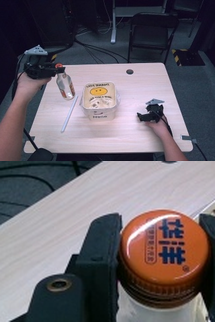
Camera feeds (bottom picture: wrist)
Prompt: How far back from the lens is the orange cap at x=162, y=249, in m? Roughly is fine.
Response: About 0.09 meters from the camera.

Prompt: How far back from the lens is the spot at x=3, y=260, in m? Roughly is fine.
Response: About 0.51 meters from the camera.

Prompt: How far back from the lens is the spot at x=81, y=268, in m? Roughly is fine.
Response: About 0.08 meters from the camera.

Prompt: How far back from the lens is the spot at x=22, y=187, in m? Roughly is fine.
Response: About 1.52 meters from the camera.

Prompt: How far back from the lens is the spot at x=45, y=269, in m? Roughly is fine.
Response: About 0.49 meters from the camera.

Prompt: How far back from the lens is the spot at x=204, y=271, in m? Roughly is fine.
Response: About 0.09 meters from the camera.

